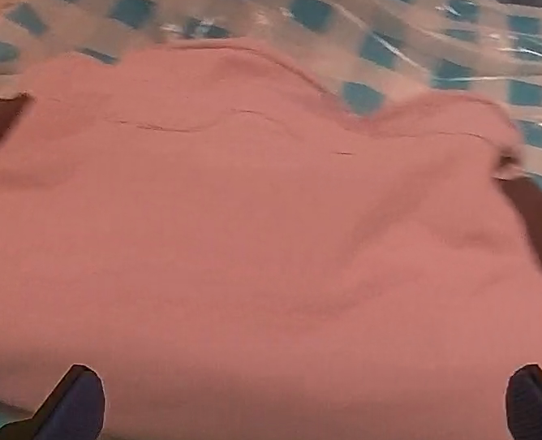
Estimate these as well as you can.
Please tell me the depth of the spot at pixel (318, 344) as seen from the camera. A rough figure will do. about 20 cm
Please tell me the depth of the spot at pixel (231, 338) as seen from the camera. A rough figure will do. about 21 cm
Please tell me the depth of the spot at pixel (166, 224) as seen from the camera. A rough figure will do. about 25 cm
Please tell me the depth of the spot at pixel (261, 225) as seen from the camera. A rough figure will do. about 25 cm
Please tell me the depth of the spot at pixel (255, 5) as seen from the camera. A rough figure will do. about 63 cm
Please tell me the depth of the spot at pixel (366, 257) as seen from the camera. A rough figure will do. about 23 cm
